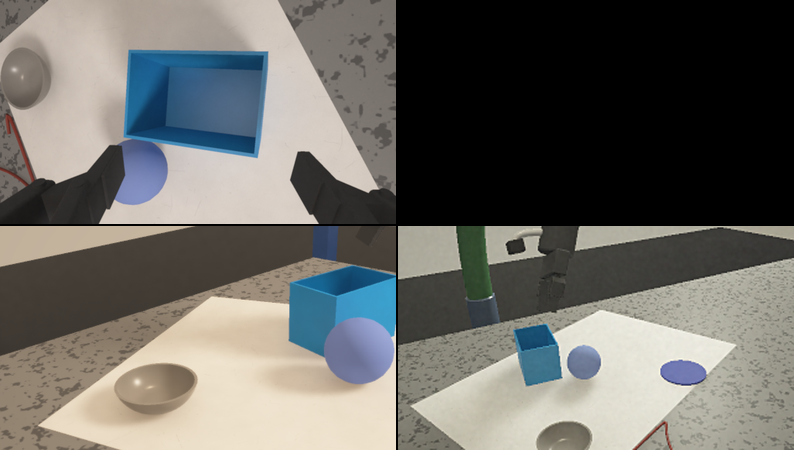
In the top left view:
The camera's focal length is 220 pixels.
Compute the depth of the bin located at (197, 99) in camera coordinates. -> Estimated at 237 mm.
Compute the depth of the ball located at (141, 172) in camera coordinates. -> Estimated at 199 mm.
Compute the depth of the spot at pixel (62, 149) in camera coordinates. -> Estimated at 303 mm.
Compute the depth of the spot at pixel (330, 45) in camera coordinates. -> Estimated at 200 mm.
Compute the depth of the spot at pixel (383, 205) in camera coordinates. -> Estimated at 86 mm.
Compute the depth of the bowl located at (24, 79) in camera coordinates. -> Estimated at 312 mm.
